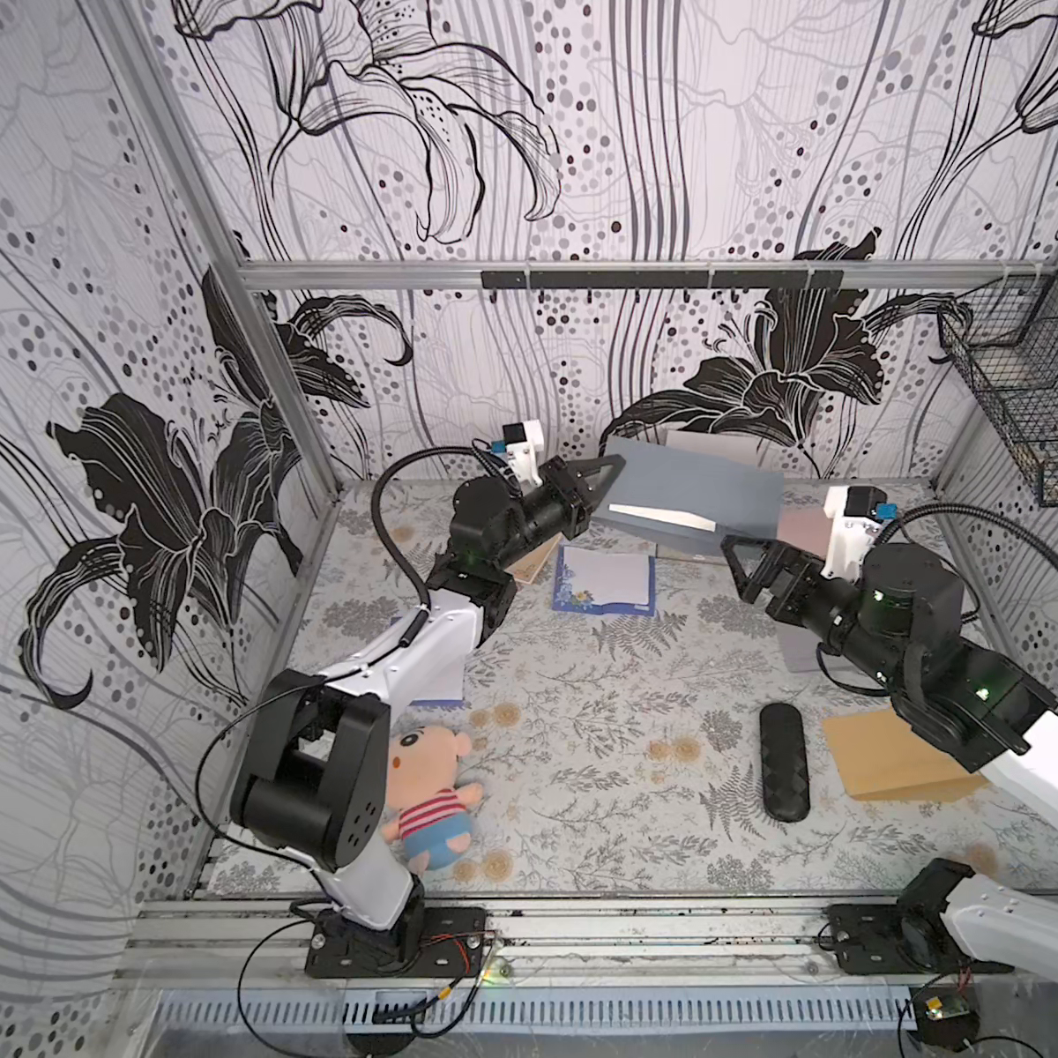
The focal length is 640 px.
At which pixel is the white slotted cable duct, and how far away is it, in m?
(168, 1004), 0.721 m
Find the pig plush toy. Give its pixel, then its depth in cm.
(430, 825), 78.1 cm
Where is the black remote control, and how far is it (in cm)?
(781, 723), 90.7 cm
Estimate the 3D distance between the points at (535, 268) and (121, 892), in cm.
94.9
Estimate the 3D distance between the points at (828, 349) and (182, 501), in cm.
98.6
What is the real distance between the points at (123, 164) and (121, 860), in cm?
80.3
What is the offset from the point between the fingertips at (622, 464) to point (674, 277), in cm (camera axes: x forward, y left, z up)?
16.1, -8.1, 29.2
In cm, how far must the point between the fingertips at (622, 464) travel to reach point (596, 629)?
34.6
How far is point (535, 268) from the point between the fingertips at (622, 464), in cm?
36.4
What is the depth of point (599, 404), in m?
1.141
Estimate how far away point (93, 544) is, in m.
0.701
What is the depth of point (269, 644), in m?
1.070
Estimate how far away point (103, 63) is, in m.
0.710
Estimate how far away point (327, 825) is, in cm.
45.5
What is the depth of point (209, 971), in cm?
75.1
